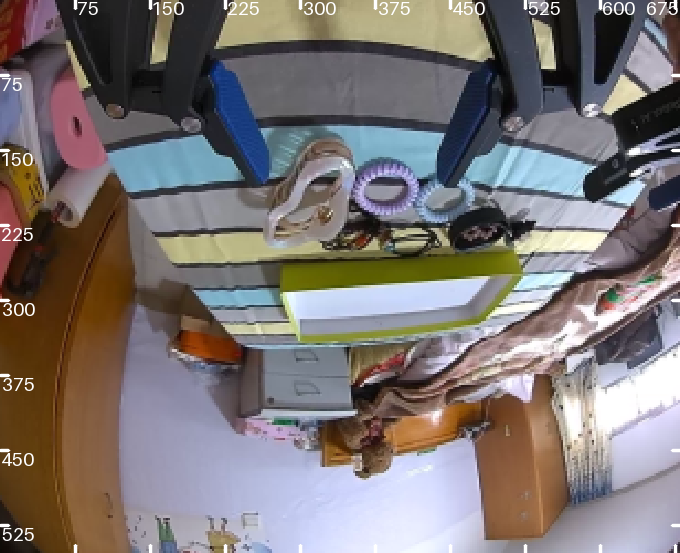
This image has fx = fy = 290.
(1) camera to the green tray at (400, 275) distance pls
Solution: Around 0.287 m.
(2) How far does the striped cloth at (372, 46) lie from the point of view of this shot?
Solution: The camera is 0.123 m from the striped cloth at (372, 46).
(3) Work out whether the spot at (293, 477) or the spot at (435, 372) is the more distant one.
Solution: Looks like the spot at (293, 477).
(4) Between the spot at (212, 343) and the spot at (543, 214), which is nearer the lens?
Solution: The spot at (543, 214).
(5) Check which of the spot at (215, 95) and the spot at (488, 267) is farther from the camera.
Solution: The spot at (488, 267) is the farther one.
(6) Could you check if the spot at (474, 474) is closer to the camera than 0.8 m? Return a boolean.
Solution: False
